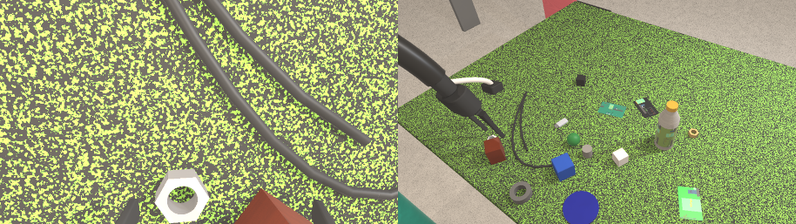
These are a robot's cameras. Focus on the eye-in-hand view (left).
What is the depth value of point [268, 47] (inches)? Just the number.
6.0
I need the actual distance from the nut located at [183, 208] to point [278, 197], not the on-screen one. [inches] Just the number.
2.4
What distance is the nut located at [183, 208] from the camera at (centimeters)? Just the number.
15.2
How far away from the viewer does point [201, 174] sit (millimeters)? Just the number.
158
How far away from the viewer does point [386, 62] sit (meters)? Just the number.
0.160
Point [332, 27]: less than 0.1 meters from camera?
no
